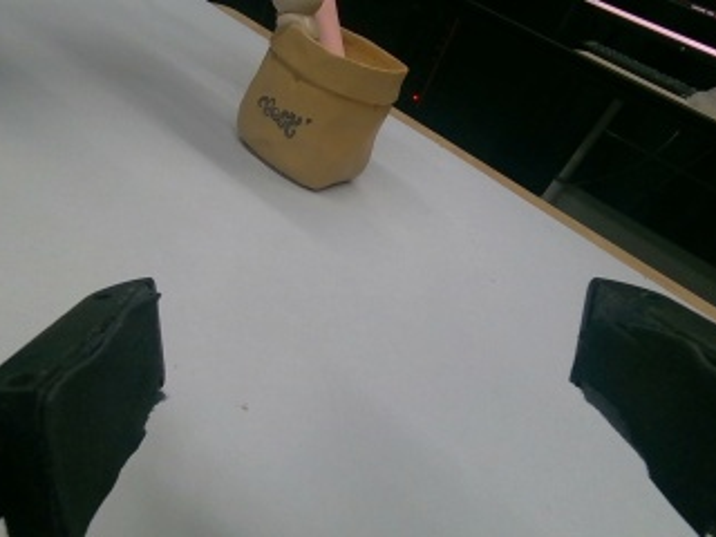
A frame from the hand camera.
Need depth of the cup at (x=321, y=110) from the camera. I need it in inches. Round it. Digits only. 10
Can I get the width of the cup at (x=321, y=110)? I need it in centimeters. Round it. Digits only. 8
